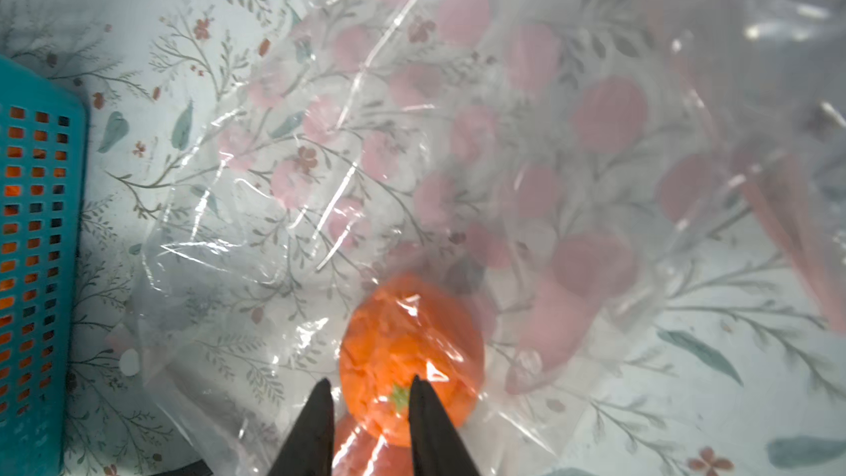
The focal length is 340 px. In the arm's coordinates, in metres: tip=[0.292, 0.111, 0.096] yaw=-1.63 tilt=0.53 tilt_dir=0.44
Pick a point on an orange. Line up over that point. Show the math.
Orange: at (409, 350)
Spot straight below the gripper: (409, 337)
Gap right in the image ≈ 0.000 m
Gap up in the image ≈ -0.005 m
Image right, in the arm's axes = (cos(yaw), sin(yaw)) = (cos(-1.63), sin(-1.63)) = (-0.059, -0.998)
Image up, in the arm's axes = (-sin(yaw), cos(yaw)) = (0.998, -0.059)
Move = gap right × image right + gap up × image up = 0.000 × (-0.059, -0.998) + (-0.005) × (0.998, -0.059) = (-0.005, 0.000) m
Goal = tip + move = (0.292, 0.111) + (-0.005, 0.000) = (0.287, 0.111) m
Distance to move = √((-0.005)² + 0.000²) = 0.005 m
Lined up to begin with (within 0.02 m)? 0.005 < 0.02, so yes
